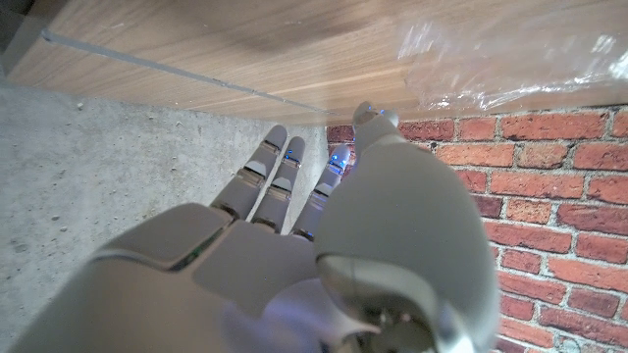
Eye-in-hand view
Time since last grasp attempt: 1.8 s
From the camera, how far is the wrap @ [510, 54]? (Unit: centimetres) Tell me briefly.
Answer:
From the lens, the wrap @ [510, 54] is about 20.6 cm away.
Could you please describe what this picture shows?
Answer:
A grey robotic hand reaches toward a wood-grain surface with clear crinkled plastic on it, with red brick-patterned and grey concrete-like surfaces around it.
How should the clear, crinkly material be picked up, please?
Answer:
Gently pinch a raised fold.
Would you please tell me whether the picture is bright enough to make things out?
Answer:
Yes, it is well lit.
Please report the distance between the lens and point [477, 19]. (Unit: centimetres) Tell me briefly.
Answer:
The camera depth at point [477, 19] is 14.7 cm.
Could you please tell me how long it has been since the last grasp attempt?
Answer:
It has been 1.8 seconds since the last grasp attempt.
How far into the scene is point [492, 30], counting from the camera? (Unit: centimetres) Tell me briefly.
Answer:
In camera coordinates, point [492, 30] has a depth of 16.4 cm.
